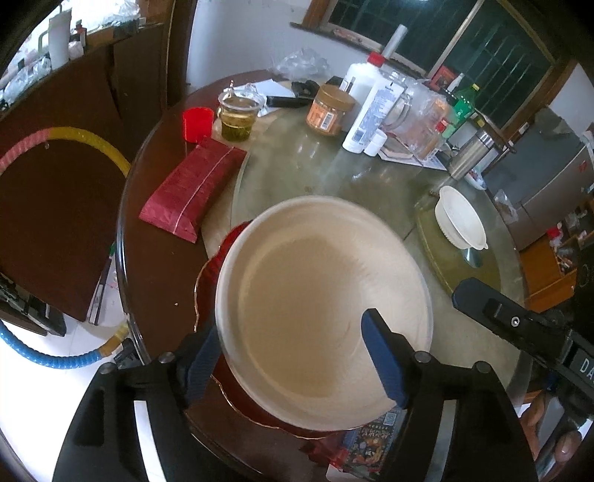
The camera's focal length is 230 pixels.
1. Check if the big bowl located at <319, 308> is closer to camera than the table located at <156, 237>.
Yep.
